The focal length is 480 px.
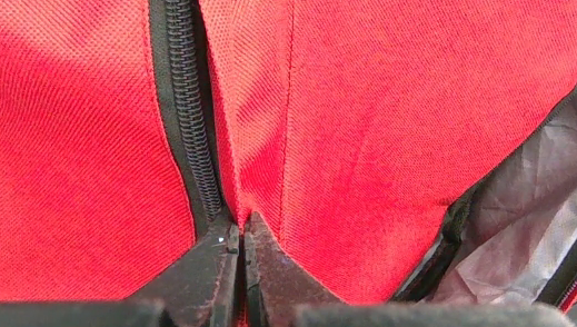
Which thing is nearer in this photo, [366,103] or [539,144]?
[366,103]

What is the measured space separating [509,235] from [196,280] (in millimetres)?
235

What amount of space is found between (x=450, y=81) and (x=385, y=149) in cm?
4.0

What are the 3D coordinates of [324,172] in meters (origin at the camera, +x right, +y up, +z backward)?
(0.015, -0.004, -0.212)

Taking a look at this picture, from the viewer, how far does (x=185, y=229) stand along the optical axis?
0.565ft

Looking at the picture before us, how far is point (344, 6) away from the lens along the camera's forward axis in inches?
7.26

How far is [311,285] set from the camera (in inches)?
3.43

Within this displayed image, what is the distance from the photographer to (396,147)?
225 millimetres

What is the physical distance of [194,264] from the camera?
95mm

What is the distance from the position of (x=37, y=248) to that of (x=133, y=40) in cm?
9.6

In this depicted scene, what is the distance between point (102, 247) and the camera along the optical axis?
179 mm

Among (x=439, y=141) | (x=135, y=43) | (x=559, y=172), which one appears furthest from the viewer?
(x=559, y=172)

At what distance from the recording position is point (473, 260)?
11.12 inches

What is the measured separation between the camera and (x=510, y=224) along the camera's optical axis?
27.2cm

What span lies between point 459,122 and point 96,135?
16.0 cm

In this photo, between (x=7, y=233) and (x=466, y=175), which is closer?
(x=7, y=233)

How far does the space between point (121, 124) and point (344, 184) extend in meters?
0.11

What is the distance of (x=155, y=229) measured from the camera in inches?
6.87

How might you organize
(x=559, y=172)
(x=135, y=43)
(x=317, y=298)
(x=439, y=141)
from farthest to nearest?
(x=559, y=172) > (x=439, y=141) > (x=135, y=43) > (x=317, y=298)

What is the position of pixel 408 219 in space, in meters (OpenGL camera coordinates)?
(0.062, -0.029, -0.255)

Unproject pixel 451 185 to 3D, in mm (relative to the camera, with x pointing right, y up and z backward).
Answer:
(81, -11, -248)

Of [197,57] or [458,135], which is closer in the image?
[197,57]

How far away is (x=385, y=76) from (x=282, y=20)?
5.6 cm
